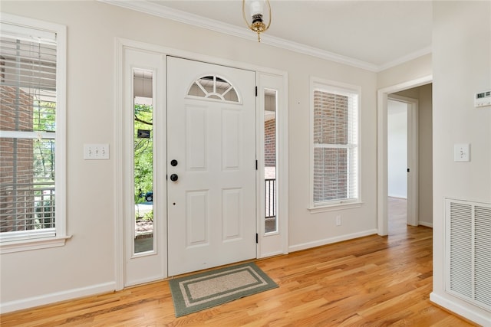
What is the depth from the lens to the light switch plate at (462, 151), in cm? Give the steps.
Edge pixels: (461, 143), (461, 162)
True size across the line of sight: about 13.8 cm
Apparent size = 162 - 143 = 19 px
Focal length: about 220 px
Distance = focal length * true size / apparent size = 220 * 13.8 / 19 = 159.8 cm
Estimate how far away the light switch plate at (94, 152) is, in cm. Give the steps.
Edge pixels: (83, 151), (109, 151)
True size across the line of sight: about 22.3 cm
Apparent size = 109 - 83 = 26 px
Distance = focal length * true size / apparent size = 220 * 22.3 / 26 = 188.7 cm
